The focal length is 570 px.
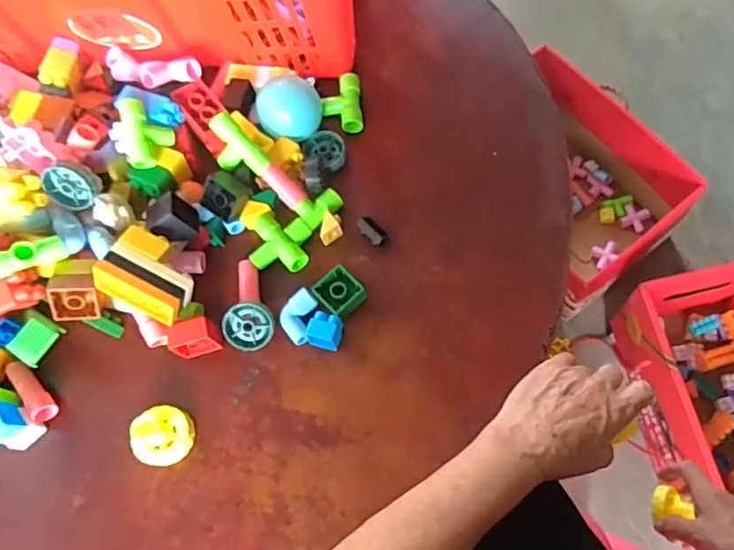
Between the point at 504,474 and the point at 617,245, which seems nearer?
the point at 504,474

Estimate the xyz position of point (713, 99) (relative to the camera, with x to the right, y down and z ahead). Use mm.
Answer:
(779, -395, 1225)

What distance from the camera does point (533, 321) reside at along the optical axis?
0.455m

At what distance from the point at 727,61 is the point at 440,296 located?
120.9cm

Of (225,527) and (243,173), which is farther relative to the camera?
(243,173)

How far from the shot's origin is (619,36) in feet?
4.308

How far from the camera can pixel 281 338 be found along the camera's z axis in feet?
1.569

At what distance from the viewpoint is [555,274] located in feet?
1.543

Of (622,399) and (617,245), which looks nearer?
(622,399)

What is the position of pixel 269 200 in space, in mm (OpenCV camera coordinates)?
(-86, -66, 525)

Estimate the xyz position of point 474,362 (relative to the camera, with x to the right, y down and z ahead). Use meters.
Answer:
(0.088, 0.071, 0.450)

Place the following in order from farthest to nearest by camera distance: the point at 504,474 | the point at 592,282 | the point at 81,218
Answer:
the point at 592,282 > the point at 81,218 > the point at 504,474

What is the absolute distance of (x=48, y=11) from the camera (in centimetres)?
55.6

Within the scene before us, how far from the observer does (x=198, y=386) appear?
47.8 cm

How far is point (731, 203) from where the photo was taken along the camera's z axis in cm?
109.7

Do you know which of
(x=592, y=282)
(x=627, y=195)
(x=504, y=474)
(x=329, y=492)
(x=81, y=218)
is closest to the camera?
(x=504, y=474)

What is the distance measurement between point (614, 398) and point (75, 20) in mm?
563

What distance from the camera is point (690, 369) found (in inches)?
36.20

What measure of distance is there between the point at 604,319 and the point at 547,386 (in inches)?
26.32

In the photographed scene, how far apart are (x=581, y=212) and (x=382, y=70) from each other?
664 mm

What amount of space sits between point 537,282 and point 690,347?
0.632 meters

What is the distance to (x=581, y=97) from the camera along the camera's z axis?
103.3 cm

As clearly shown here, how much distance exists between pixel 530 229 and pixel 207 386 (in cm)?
30.3
